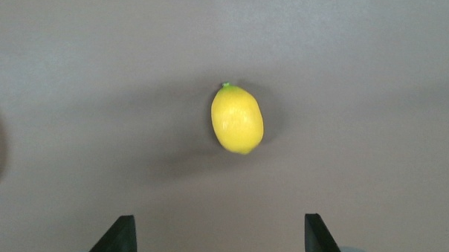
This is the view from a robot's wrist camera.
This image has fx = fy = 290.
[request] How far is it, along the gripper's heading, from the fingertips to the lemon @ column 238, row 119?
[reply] 178 mm
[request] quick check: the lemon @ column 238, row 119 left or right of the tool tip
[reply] right
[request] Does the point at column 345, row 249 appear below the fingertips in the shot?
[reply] yes
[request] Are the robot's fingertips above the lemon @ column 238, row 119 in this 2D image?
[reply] no
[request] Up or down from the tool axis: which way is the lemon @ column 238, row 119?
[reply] up
